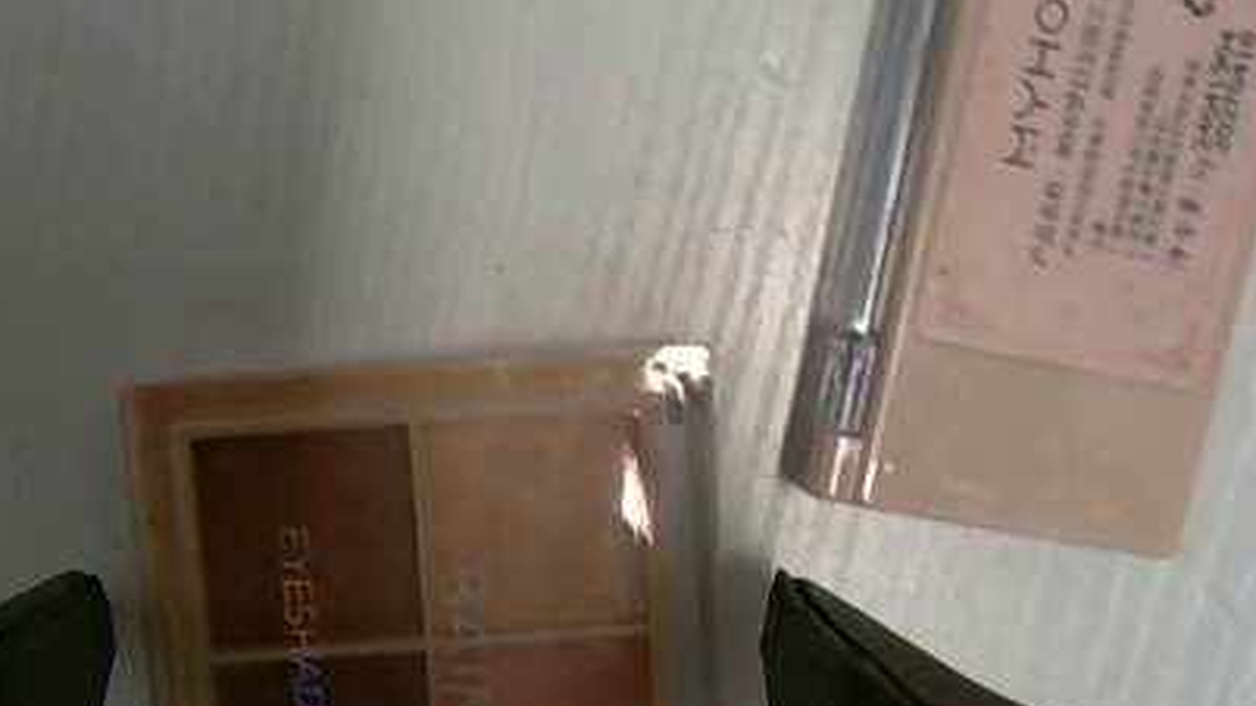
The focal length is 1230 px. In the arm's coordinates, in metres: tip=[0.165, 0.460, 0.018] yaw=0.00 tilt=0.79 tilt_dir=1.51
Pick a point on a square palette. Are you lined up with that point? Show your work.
Square palette: pixel (426, 576)
Where the gripper would land if it went straight down: (433, 604)
Gap right in the image ≈ -0.001 m
Gap up in the image ≈ 0.004 m
Image right, in the arm's axes = (cos(yaw), sin(yaw)) = (cos(0.00), sin(0.00)) = (1.000, 0.000)
Image up, in the arm's axes = (-sin(yaw), cos(yaw)) = (0.000, 1.000)
Move = gap right * image right + gap up * image up = -0.001 * (1.000, 0.000) + 0.004 * (0.000, 1.000) = (-0.001, 0.004) m
Target = tip + move = (0.165, 0.460) + (-0.001, 0.004) = (0.164, 0.464) m
Distance to move = sqrt((-0.001)^2 + 0.004^2) = 0.004 m
Lined up (within 0.02 m)? 0.004 < 0.02, so yes
